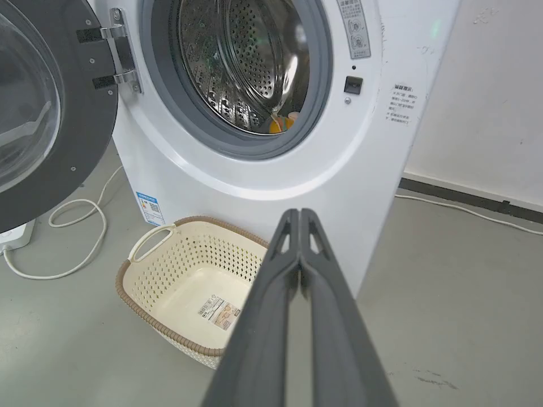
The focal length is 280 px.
- Could you tell me how far apart pixel x=393, y=227 and pixel x=339, y=91 really are?
- 58.3cm.
- Need the farther of pixel x=191, y=118 and pixel x=393, y=227 from the camera.
- Pixel x=393, y=227.
- Work out whether pixel x=77, y=63 or pixel x=339, y=91 is the more distant one.
- Pixel x=77, y=63.
- How far off is pixel x=191, y=118 from pixel x=228, y=23?
- 38.7cm.
- whats closer to the camera pixel x=228, y=23 or pixel x=241, y=131
- Pixel x=241, y=131.
- Checking: how far is pixel x=525, y=35 from my camera right now?
- 60.3cm.
